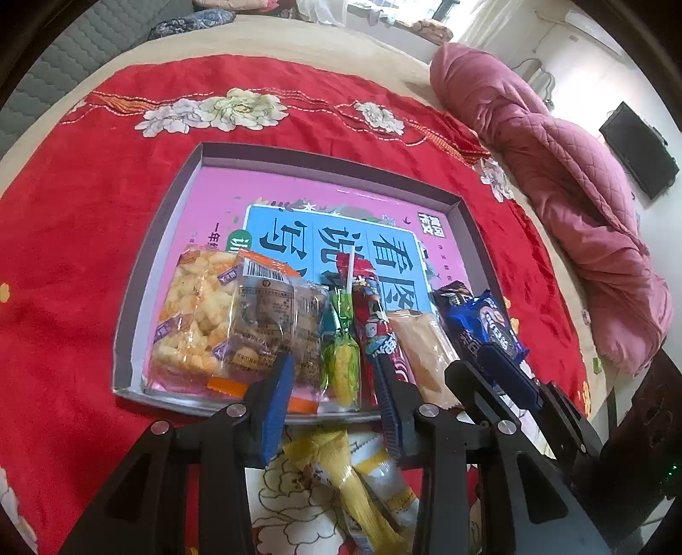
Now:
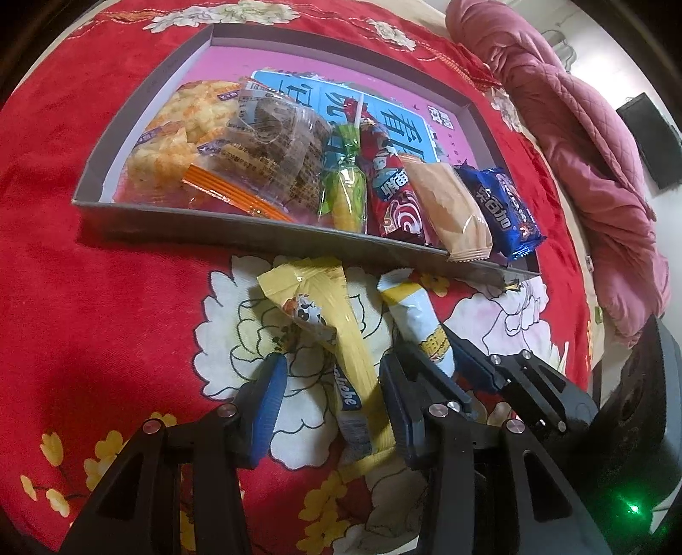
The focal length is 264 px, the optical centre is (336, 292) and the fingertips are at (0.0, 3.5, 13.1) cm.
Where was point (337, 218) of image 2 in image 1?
[336, 391]
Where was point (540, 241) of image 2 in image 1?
[524, 355]
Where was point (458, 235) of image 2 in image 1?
[438, 394]
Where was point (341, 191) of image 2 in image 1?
[338, 368]
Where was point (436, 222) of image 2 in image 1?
[421, 382]
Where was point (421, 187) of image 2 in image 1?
[408, 348]
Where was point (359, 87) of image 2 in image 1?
[351, 211]
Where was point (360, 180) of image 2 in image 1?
[354, 353]
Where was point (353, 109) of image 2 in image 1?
[345, 264]
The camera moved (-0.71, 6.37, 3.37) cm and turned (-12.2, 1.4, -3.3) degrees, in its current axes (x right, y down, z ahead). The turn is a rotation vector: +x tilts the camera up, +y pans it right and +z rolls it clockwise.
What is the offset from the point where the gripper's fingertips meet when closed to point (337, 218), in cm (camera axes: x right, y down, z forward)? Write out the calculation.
Same point in image 1: (336, 391)
Lens distortion: small
Without the rotation = (336, 391) rotated by (12.2, -1.4, 3.3) degrees = (326, 331)
Disparity in y = 331 - 218 = 113 px
Pixels from centre = 331 - 292 = 39 px
Depth = (focal length * move down - pixels from centre * move ahead) / disparity = (264 * 6.37 - 39 * 3.37) / 113 = (1681.68 - 131.43) / 113 = 1550.25 / 113 = 13.7 cm
Right of the camera = (x - centre x) * depth / focal length = (337 - 336) * 13.7 / 264 = 0.1 cm
Down from the camera = (y - centre y) * depth / focal length = (218 - 292) * 13.7 / 264 = -3.8 cm
From the fingertips = (right, down, depth) - fingertips = (0.1, -3.8, 13.7) - (0.0, 3.5, 13.1) = (0.1, -7.3, 0.6) cm
Between the fingers? no
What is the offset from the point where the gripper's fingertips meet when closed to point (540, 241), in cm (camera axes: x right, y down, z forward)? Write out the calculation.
Same point in image 1: (524, 355)
Lens distortion: too large to triangulate
Depth by eye ~ 15.1 cm
Right of the camera ~ 15.3 cm
Down from the camera ~ -3.8 cm
From the fingertips = (right, down, depth) - fingertips = (15.3, -3.8, 15.1) - (0.0, 3.5, 13.1) = (15.3, -7.3, 2.0) cm
Between the fingers? no
